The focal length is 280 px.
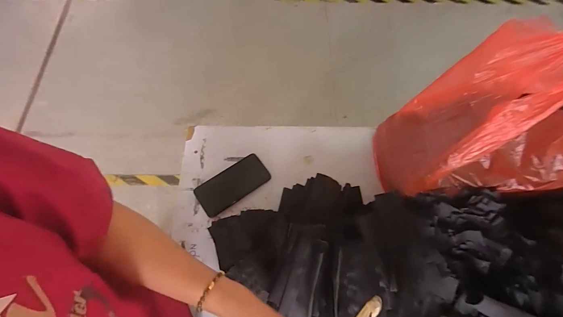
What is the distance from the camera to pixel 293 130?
707mm

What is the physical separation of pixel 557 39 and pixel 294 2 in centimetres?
206.6

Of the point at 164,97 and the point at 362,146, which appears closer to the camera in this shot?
the point at 362,146

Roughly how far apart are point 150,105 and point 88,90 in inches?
15.52

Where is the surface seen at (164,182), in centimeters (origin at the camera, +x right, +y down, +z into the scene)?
(-61.6, 12.5, 148.1)

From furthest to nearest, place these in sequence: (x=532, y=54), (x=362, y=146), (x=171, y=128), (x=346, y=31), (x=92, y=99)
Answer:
(x=346, y=31) > (x=92, y=99) > (x=171, y=128) > (x=362, y=146) > (x=532, y=54)

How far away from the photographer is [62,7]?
1.943 meters

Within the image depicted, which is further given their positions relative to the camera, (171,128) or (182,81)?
(182,81)

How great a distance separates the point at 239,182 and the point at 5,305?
0.474 m

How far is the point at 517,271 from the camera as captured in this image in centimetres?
47.5

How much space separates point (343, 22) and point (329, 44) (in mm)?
219

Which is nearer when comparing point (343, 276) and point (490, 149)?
point (490, 149)

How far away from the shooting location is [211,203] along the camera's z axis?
62.9 cm

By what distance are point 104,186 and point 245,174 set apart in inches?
13.22

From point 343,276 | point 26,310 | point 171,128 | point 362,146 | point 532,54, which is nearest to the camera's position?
point 26,310

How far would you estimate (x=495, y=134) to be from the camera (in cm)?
40.9

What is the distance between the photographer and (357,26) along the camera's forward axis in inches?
87.39

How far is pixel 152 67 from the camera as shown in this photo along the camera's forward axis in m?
2.060

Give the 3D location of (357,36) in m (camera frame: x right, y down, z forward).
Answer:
(0.611, -0.981, 2.257)

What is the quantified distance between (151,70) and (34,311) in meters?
2.140

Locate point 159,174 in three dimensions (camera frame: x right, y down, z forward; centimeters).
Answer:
(-64.8, 8.2, 148.7)

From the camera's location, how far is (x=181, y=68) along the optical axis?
2.122 meters

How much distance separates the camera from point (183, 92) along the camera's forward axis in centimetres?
206.8
